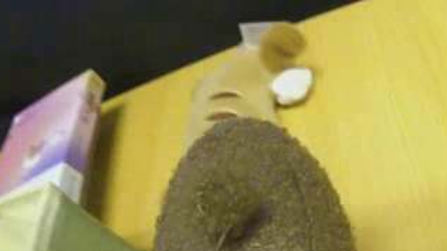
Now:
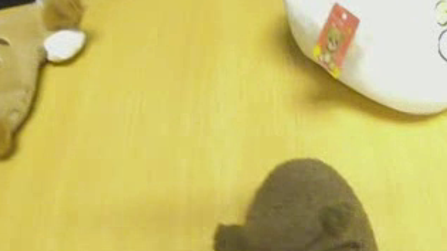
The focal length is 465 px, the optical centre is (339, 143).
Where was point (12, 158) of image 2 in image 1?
hidden
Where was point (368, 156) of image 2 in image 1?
out of view
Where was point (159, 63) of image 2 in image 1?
[406, 78]
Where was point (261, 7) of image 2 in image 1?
out of view
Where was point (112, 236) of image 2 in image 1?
out of view
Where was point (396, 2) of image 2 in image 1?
out of view
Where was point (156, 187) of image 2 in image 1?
out of view
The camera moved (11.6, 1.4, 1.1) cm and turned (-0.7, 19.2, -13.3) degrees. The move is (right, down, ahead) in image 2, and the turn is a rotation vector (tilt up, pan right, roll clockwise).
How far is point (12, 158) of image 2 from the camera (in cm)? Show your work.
Match in image 1: hidden, so can't triangulate
Depth ≈ 36.0 cm
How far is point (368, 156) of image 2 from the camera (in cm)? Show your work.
Match in image 1: out of view, so can't triangulate
Depth ≈ 38.7 cm
